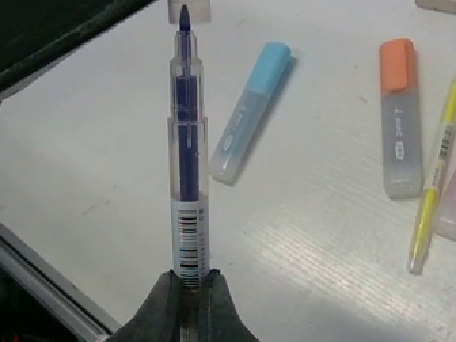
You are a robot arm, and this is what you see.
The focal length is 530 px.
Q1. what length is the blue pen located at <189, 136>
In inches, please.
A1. About 2.7 inches

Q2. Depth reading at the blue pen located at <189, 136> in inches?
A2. About 5.0 inches

